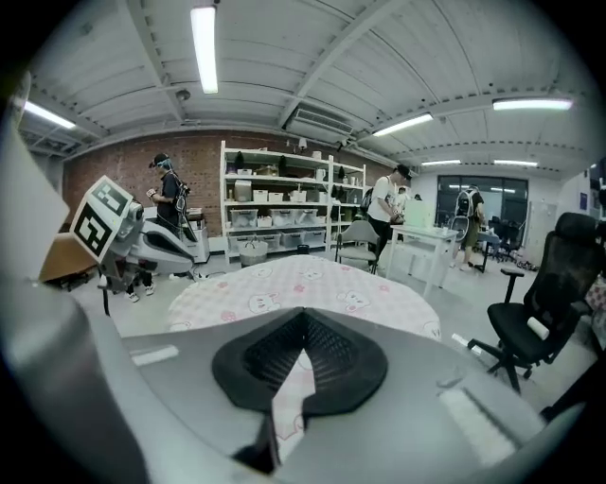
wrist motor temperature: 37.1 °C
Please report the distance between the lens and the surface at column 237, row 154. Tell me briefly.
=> 1.99 meters or so.
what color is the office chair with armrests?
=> The office chair is black.
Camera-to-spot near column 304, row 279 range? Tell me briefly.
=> About 0.48 meters.
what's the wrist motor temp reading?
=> 37.1 °C
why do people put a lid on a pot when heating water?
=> A lid traps heat, so the water boils faster.
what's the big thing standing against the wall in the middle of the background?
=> It's a white shelving unit.
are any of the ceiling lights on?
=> Yes, several are on.
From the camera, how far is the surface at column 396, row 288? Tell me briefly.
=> Approximately 0.41 meters.
